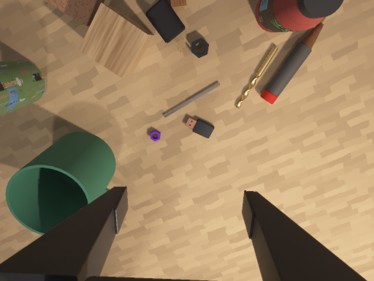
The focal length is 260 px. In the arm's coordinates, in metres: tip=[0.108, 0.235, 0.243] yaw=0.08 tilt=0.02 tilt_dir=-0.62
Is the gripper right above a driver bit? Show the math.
Driver bit: pixel (192, 100)
Going straight down, the gripper lands at: (187, 107)
Offset right in the image ≈ 0.006 m
Offset up in the image ≈ 0.012 m
Image right, in the arm's axes = (cos(yaw), sin(yaw)) = (cos(0.08), sin(0.08)) = (0.997, 0.080)
Image up, in the arm's axes = (-sin(yaw), cos(yaw)) = (-0.080, 0.997)
Move = offset right × image right + offset up × image up = 0.006 × (0.997, 0.080) + 0.012 × (-0.080, 0.997) = (0.005, 0.012) m
Goal = tip + move = (0.108, 0.235) + (0.005, 0.012) = (0.113, 0.247) m
Distance to move = √(0.005² + 0.012²) = 0.013 m
Lined up (within 0.02 m)? 0.013 < 0.02, so yes
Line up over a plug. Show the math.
Plug: pixel (200, 127)
Going straight down, the gripper lands at: (187, 107)
Offset right in the image ≈ 0.017 m
Offset up in the image ≈ -0.022 m
Image right, in the arm's axes = (cos(yaw), sin(yaw)) = (cos(0.08), sin(0.08)) = (0.997, 0.080)
Image up, in the arm's axes = (-sin(yaw), cos(yaw)) = (-0.080, 0.997)
Move = offset right × image right + offset up × image up = 0.017 × (0.997, 0.080) + (-0.022) × (-0.080, 0.997) = (0.019, -0.021) m
Goal = tip + move = (0.108, 0.235) + (0.019, -0.021) = (0.127, 0.214) m
Distance to move = √(0.019² + (-0.021)²) = 0.028 m
Lined up already (within 0.02 m)? 0.028 ≥ 0.02, so no
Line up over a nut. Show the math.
Nut: pixel (153, 137)
Going straight down, the gripper lands at: (187, 107)
Offset right in the image ≈ -0.044 m
Offset up in the image ≈ -0.041 m
Image right, in the arm's axes = (cos(yaw), sin(yaw)) = (cos(0.08), sin(0.08)) = (0.997, 0.080)
Image up, in the arm's axes = (-sin(yaw), cos(yaw)) = (-0.080, 0.997)
Move = offset right × image right + offset up × image up = -0.044 × (0.997, 0.080) + (-0.041) × (-0.080, 0.997) = (-0.041, -0.044) m
Goal = tip + move = (0.108, 0.235) + (-0.041, -0.044) = (0.067, 0.191) m
Distance to move = √((-0.041)² + (-0.044)²) = 0.060 m
Lined up already (within 0.02 m)? 0.060 ≥ 0.02, so no
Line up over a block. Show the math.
Block: pixel (115, 41)
Going straight down, the gripper lands at: (187, 107)
Offset right in the image ≈ -0.074 m
Offset up in the image ≈ 0.079 m
Image right, in the arm's axes = (cos(yaw), sin(yaw)) = (cos(0.08), sin(0.08)) = (0.997, 0.080)
Image up, in the arm's axes = (-sin(yaw), cos(yaw)) = (-0.080, 0.997)
Move = offset right × image right + offset up × image up = -0.074 × (0.997, 0.080) + 0.079 × (-0.080, 0.997) = (-0.080, 0.073) m
Goal = tip + move = (0.108, 0.235) + (-0.080, 0.073) = (0.028, 0.308) m
Distance to move = √((-0.080)² + 0.073²) = 0.108 m
Lined up already (within 0.02 m)? 0.108 ≥ 0.02, so no
